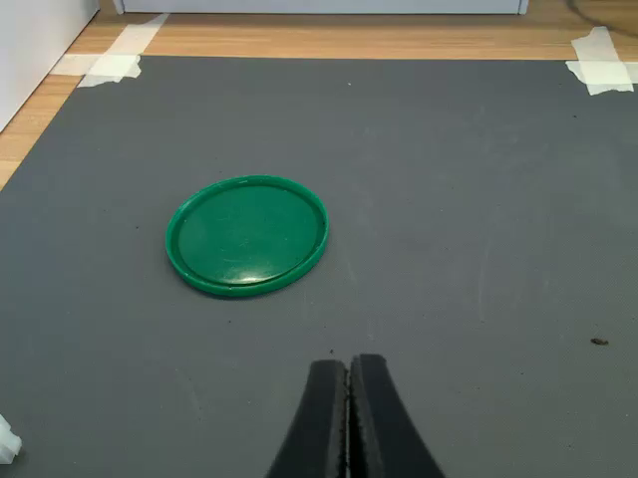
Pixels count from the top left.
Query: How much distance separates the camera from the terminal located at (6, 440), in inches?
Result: About 9.5 inches.
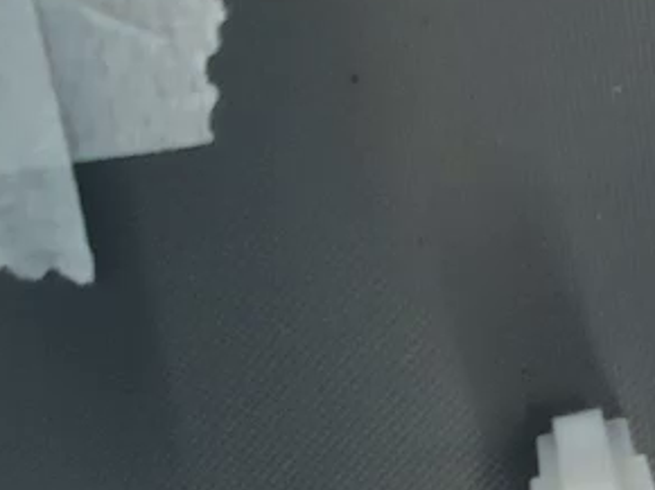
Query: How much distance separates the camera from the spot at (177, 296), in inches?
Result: About 5.6 inches.
